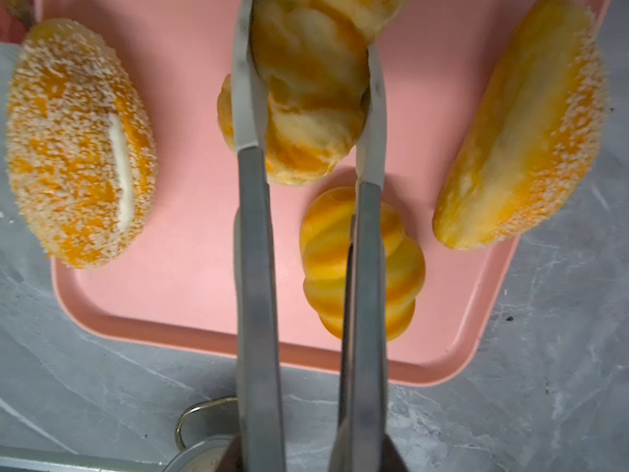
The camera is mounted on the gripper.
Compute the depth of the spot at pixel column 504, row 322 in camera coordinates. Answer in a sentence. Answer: Relative to the camera, the spot at pixel column 504, row 322 sits at a depth of 262 mm.
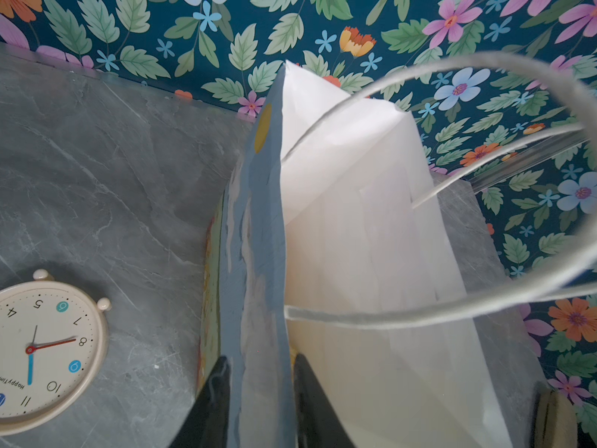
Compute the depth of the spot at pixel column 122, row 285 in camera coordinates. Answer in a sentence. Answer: Relative to the camera, the spot at pixel column 122, row 285 sits at a depth of 285 mm.
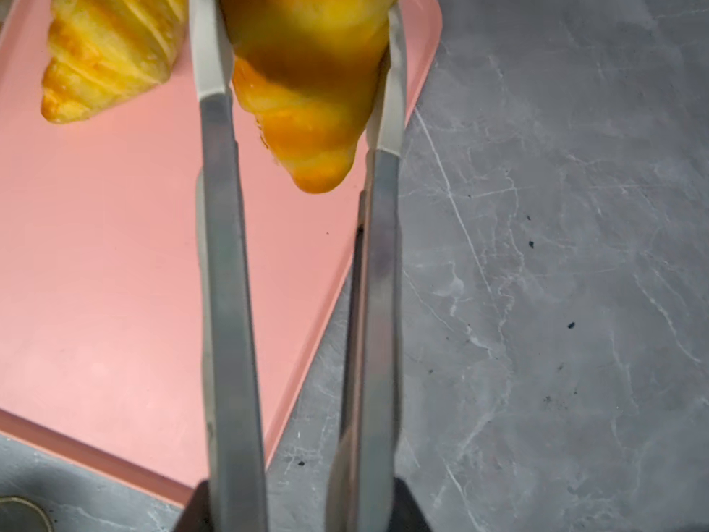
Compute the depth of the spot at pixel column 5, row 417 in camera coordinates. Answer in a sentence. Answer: Relative to the camera, the spot at pixel column 5, row 417 sits at a depth of 317 mm.
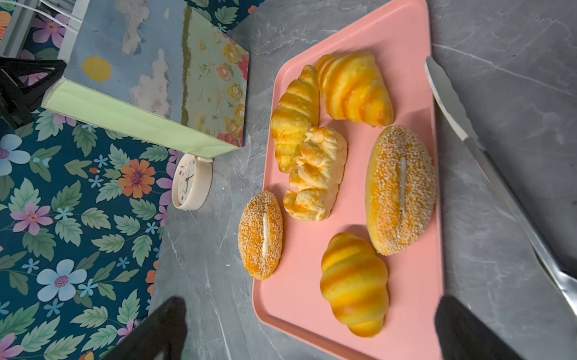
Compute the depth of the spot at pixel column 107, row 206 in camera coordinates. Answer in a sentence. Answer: Relative to the camera, the spot at pixel column 107, row 206 sits at a depth of 769 mm.
